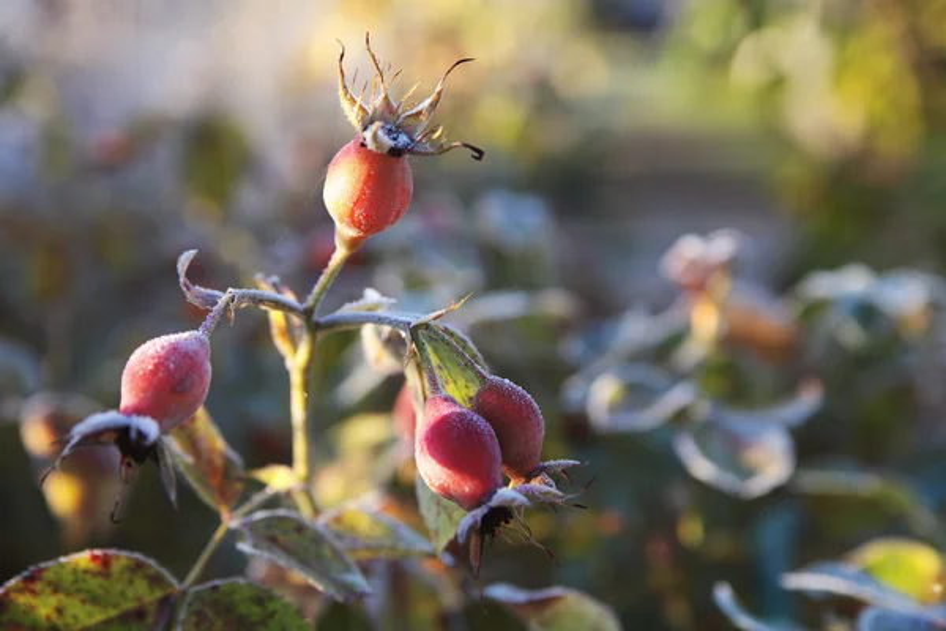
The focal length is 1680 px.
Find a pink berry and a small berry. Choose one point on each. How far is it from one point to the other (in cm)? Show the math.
Pink berry: at (458, 453), depth ≈ 25.1 cm
Small berry: at (380, 156), depth ≈ 26.1 cm
Offset in the image plane ≈ 4.7 cm
Depth offset = 26.1 − 25.1 = 1.0 cm
Straight-line distance = √(offset in the image plane² + depth offset²) = √(4.7² + 1.0²) = 4.8 cm
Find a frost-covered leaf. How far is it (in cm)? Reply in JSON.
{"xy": [845, 586], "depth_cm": 32.2}
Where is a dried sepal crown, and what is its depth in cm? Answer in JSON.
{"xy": [396, 115], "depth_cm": 26.3}
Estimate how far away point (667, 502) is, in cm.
44.0
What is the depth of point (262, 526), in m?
0.291
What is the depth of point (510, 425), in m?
0.261
